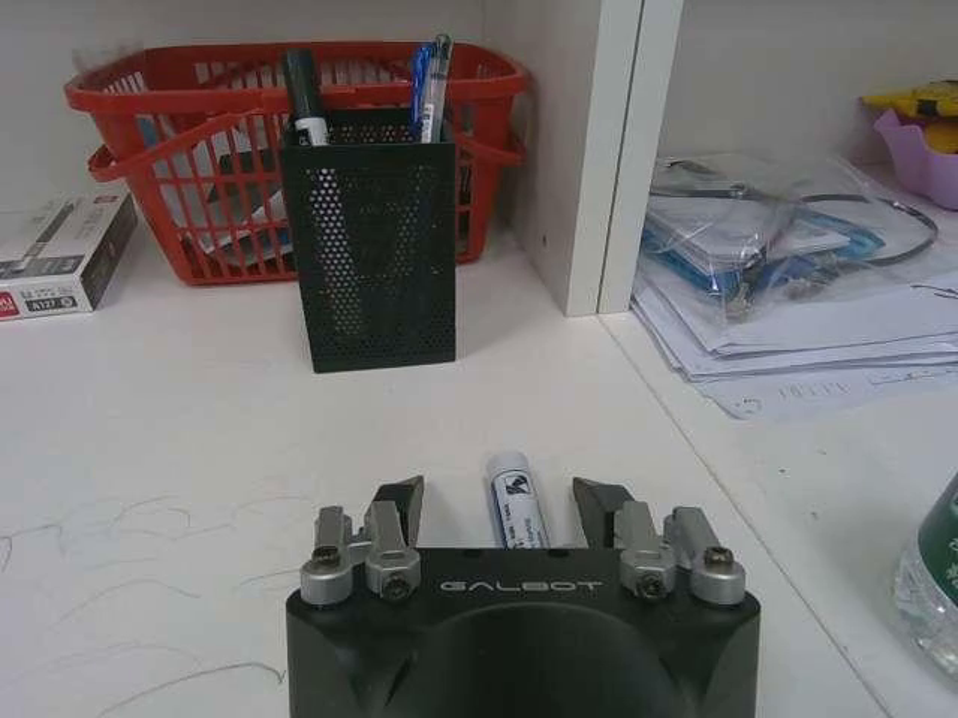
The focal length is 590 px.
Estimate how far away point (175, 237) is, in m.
0.34
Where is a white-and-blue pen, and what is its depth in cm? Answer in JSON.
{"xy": [512, 503], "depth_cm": 20.9}
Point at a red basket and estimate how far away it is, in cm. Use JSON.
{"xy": [211, 144], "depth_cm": 29.9}
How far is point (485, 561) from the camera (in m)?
0.13
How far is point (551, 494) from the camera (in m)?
0.23
